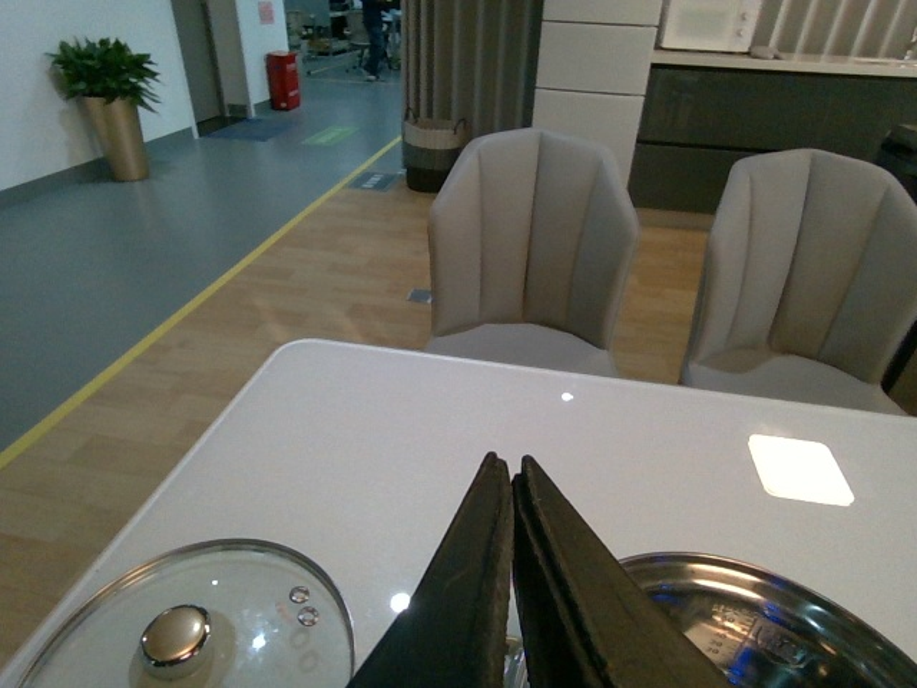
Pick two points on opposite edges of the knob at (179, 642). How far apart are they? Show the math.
Real size ≈ 4.3 cm
Edge pixels: (141, 642), (207, 642)
Size in pixels = 207 - 141 = 66 px
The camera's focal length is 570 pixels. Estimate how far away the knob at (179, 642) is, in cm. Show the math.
Depth = focal length · real size / size in pixels = 570 · 4.3 / 66 = 37.1 cm
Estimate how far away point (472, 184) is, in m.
1.344
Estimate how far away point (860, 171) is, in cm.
119.9
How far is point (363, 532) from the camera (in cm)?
56.0
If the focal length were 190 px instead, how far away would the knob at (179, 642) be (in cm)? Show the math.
Depth = focal length · real size / size in pixels = 190 · 4.3 / 66 = 12.4 cm
